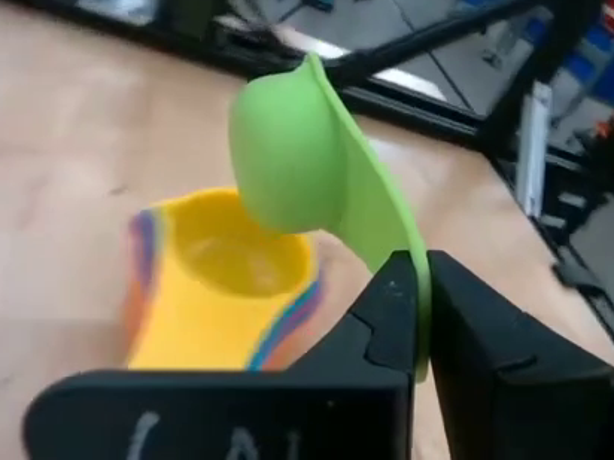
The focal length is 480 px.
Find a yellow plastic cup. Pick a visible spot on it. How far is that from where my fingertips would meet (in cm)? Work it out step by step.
Where the fingertips would meet: at (415, 281), depth ≈ 11.0 cm
Yellow plastic cup: at (212, 246), depth ≈ 21.4 cm
Ahead = object depth − fingertip depth = 21.4 − 11.0 = 10.4 cm
Right of the fingertips ≈ -8.0 cm
Down from the fingertips ≈ 0.3 cm
Distance = √(ahead² + right² + down²) = √(10.4² + (-8.0)² + 0.3²) = 13.1 cm
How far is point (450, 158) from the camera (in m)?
0.55
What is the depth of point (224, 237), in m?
0.22
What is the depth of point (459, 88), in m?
3.60
